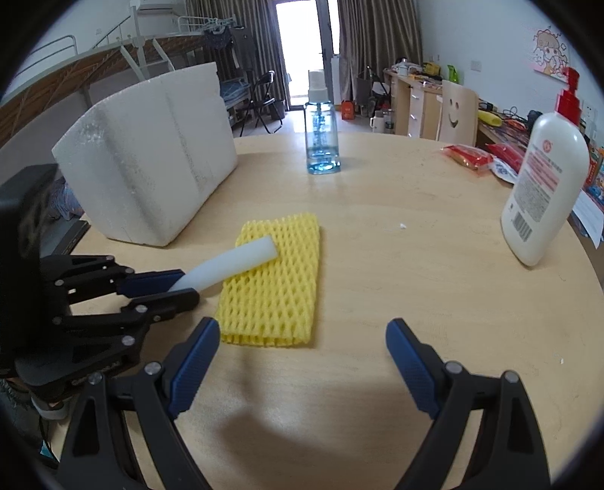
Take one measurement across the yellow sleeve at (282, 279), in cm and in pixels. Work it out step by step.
Physical span ≈ 6.2 cm
Opposite edges: (233, 276), (319, 282)
Span in pixels = √((319 − 233)² + (282 − 276)²) = 86 px
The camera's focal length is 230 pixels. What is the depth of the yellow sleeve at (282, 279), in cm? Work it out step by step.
Depth = focal length × physical span / span in pixels = 230 × 6.2 / 86 = 16.6 cm
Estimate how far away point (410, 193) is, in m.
0.227
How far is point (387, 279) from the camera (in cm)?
16.1
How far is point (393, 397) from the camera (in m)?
0.107
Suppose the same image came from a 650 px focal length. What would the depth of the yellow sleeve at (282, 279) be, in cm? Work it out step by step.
Depth = focal length × physical span / span in pixels = 650 × 6.2 / 86 = 46.9 cm
